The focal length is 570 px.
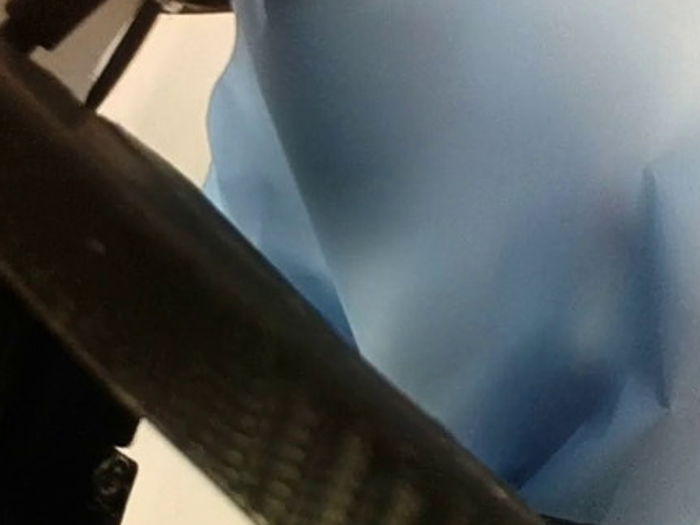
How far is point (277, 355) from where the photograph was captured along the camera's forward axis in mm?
31

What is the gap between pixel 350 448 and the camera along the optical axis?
0.099ft

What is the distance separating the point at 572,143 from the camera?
0.103 m

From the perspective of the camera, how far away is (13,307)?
0.147 ft

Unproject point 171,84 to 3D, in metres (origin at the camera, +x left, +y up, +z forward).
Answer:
(0.151, 0.152, 0.449)

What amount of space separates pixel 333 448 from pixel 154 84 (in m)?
0.511

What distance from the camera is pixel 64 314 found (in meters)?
0.032

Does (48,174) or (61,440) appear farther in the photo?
(61,440)

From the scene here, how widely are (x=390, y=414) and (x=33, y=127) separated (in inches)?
1.17

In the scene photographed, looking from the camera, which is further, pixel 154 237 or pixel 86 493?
pixel 86 493

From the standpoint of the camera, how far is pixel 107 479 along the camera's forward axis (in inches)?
2.47

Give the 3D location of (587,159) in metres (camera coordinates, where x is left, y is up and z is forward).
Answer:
(-0.046, 0.020, 0.103)

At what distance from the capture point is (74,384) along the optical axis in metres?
0.054

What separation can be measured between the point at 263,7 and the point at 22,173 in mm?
79

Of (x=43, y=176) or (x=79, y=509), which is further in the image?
(x=79, y=509)

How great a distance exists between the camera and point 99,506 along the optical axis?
0.201 feet

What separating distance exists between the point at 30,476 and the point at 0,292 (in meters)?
0.021

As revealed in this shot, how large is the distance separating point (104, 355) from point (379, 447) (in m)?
0.017

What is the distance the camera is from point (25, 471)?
0.163ft

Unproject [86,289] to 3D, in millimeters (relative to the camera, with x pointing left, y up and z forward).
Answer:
(16, -2, 32)
